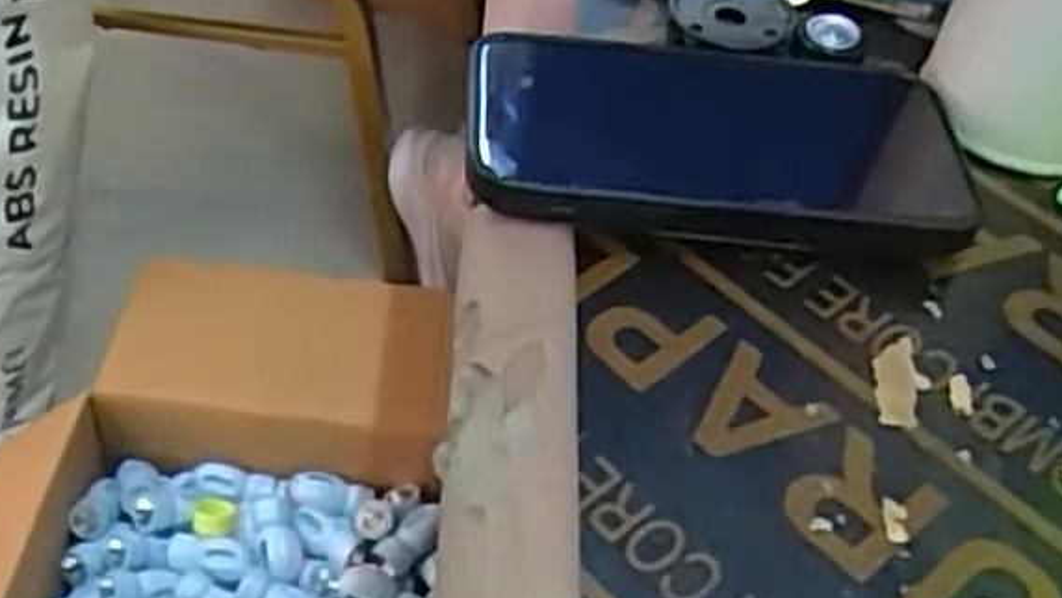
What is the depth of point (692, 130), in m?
0.37
